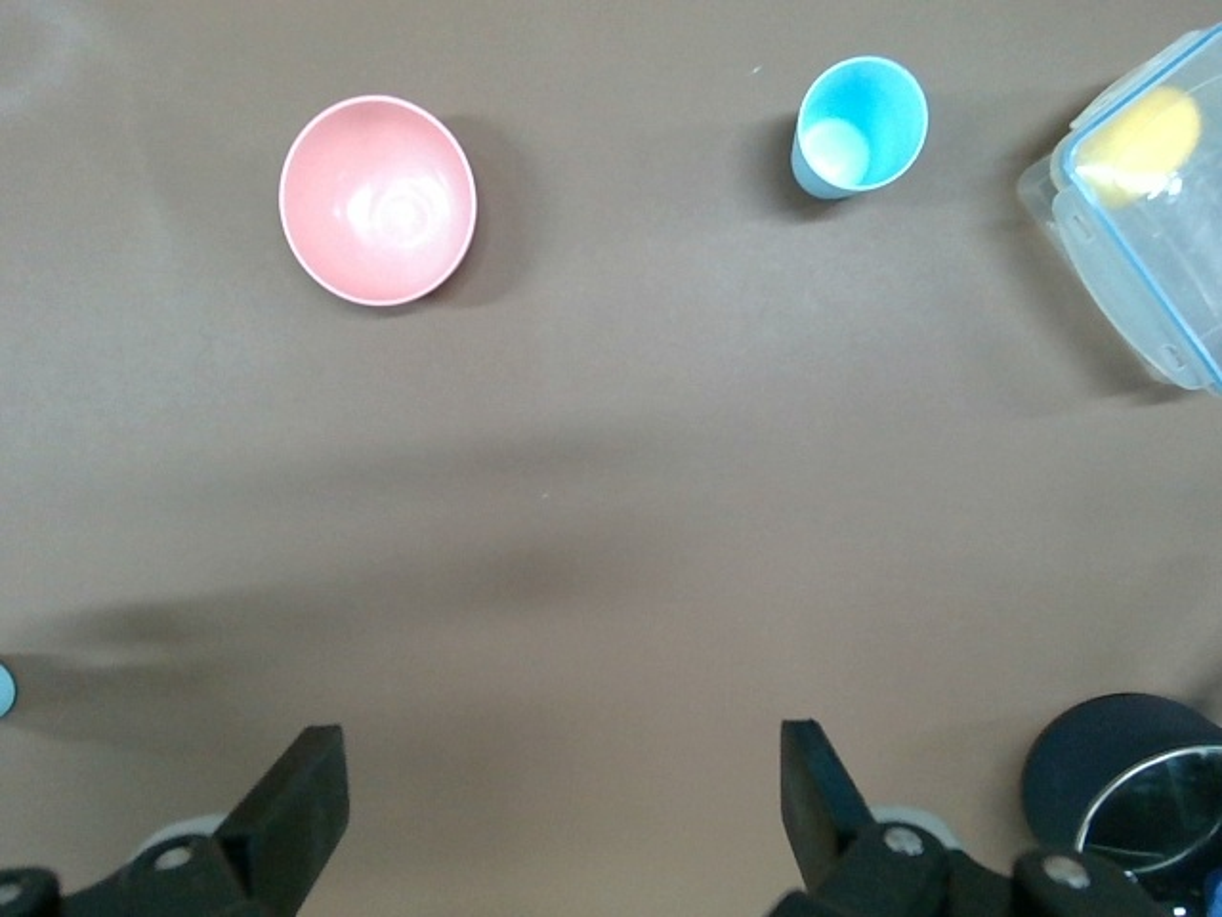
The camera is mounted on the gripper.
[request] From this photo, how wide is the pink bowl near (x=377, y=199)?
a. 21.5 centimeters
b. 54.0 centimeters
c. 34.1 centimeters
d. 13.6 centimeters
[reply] d.
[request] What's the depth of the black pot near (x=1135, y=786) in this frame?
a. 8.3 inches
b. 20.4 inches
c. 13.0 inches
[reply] b.
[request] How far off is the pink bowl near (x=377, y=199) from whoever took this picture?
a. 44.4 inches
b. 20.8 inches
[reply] b.
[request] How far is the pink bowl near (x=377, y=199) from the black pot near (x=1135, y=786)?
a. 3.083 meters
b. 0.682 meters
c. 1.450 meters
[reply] b.
